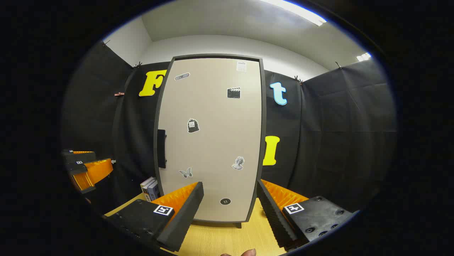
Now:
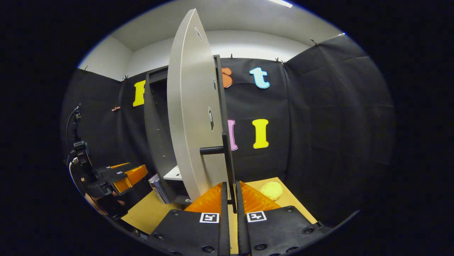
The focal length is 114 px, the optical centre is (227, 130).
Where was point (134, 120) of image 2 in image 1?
[136, 111]
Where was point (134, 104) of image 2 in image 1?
[140, 94]
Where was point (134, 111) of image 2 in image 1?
[138, 101]
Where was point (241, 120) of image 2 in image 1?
hidden
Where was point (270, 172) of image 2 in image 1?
hidden
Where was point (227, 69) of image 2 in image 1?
hidden
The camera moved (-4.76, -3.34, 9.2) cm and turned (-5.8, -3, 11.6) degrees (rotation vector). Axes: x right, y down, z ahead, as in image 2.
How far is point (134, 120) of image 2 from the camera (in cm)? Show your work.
Match in image 1: (136, 111)
Lens distortion: too large to triangulate
Depth ~ 68.5 cm
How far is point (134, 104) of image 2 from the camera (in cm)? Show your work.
Match in image 1: (140, 94)
Lens distortion: too large to triangulate
Depth ~ 67.8 cm
